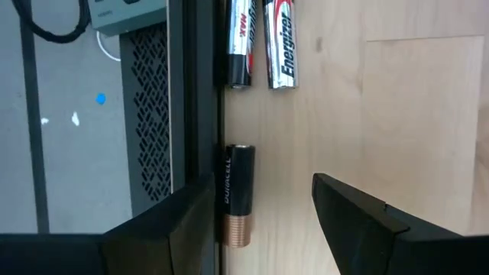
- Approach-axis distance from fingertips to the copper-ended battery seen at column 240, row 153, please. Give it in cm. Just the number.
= 0.6
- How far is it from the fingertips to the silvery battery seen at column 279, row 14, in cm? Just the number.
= 7.2
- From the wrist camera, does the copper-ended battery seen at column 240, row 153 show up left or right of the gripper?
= left
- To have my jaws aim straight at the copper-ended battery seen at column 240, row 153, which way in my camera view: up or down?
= up
